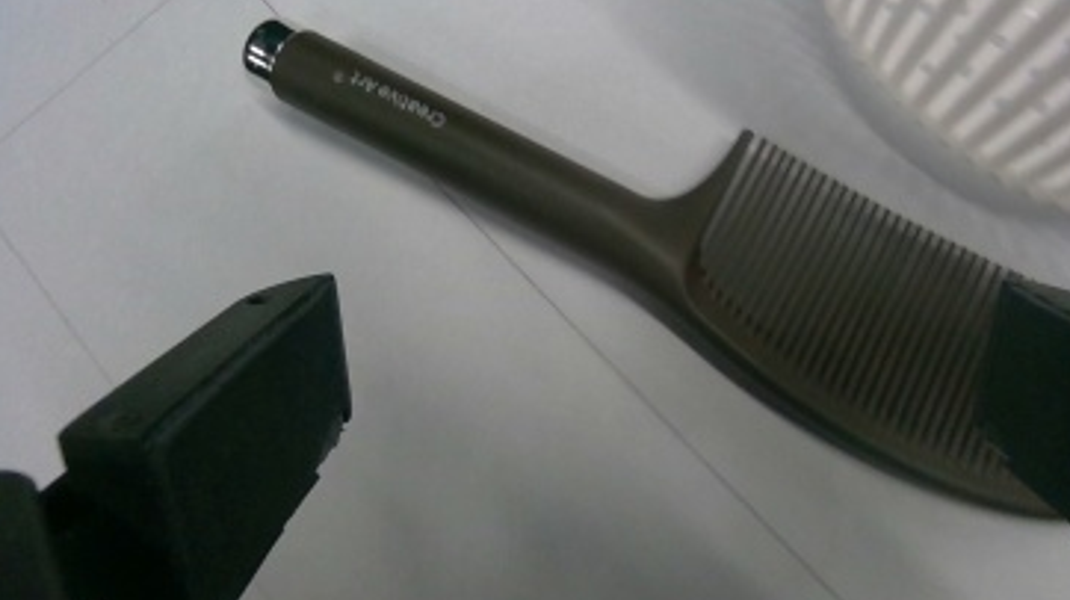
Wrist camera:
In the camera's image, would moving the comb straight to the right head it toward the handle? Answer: No
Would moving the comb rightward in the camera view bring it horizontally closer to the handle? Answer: No
